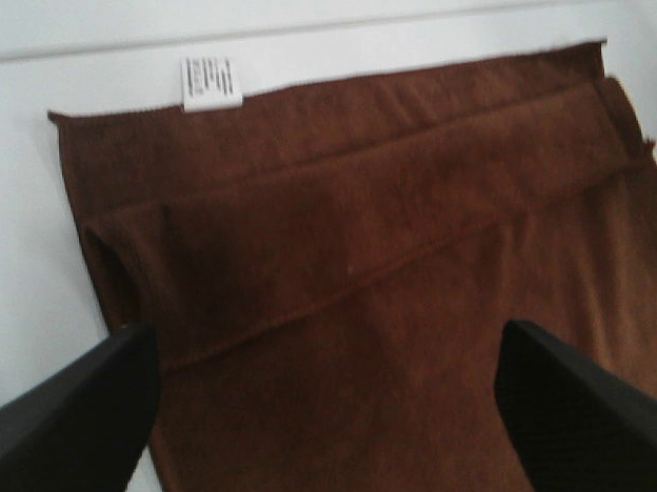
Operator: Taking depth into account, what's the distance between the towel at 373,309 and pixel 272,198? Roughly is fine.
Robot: 7 cm
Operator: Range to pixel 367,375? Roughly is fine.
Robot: 22 cm
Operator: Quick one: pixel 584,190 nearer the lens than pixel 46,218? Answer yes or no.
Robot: No
